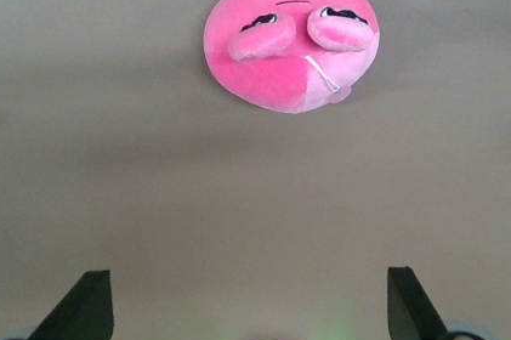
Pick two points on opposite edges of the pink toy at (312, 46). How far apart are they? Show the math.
Physical size ≈ 18.0 cm
Edge pixels: (208, 20), (372, 61)
Size in pixels = sqrt((372 - 208)^2 + (61 - 20)^2) = 169 px
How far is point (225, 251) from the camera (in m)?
0.67
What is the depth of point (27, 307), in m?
0.69
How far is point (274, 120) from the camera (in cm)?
61.5
